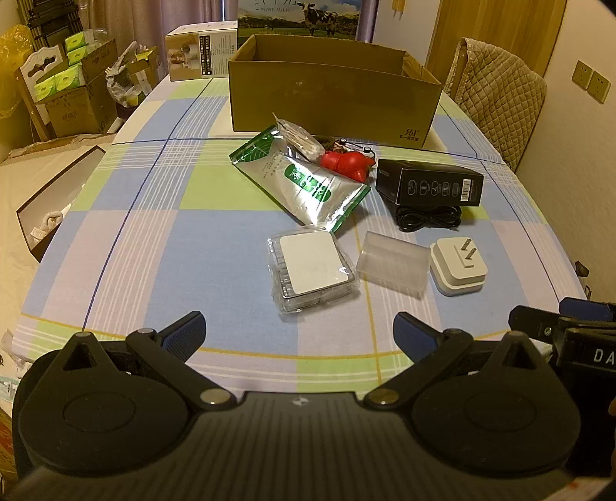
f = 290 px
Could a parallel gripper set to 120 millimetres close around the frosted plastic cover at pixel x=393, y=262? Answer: Yep
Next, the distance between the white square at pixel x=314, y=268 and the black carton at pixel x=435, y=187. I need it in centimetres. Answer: Roughly 17.8 centimetres in a straight line.
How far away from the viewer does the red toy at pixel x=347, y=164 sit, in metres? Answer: 0.352 metres, roughly.
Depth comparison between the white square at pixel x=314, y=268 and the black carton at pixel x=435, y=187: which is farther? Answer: The black carton, by depth.
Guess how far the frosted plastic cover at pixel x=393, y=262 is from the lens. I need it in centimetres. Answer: About 28.6 centimetres.
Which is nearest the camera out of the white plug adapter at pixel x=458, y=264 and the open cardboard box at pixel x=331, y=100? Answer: The white plug adapter is closer.
